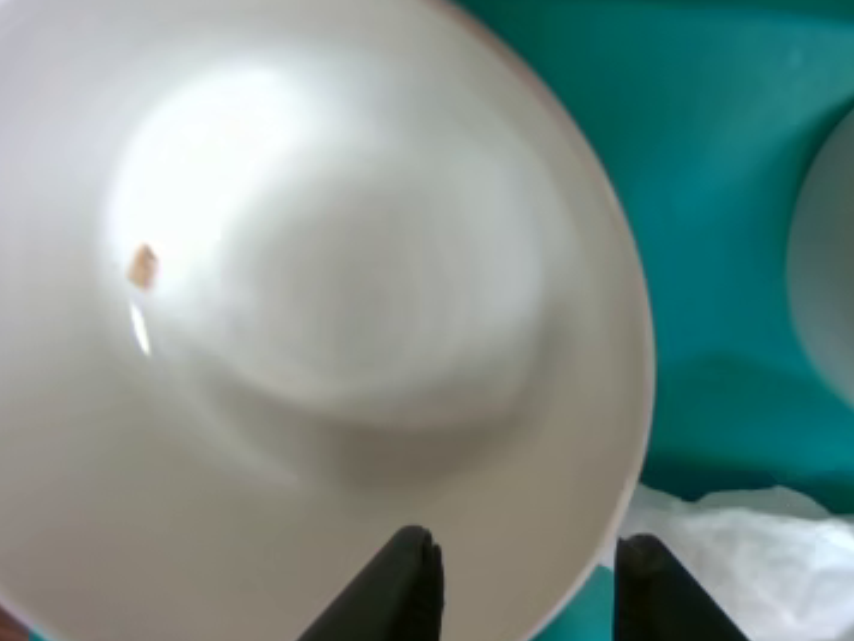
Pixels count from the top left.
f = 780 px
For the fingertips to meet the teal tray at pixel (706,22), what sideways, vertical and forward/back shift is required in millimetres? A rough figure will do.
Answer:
Right: 33 mm, up: 54 mm, forward: 77 mm
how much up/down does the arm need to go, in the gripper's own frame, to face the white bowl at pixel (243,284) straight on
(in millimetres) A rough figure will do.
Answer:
Up: 3 mm
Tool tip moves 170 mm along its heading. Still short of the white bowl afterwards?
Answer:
No
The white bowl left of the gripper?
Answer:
Yes
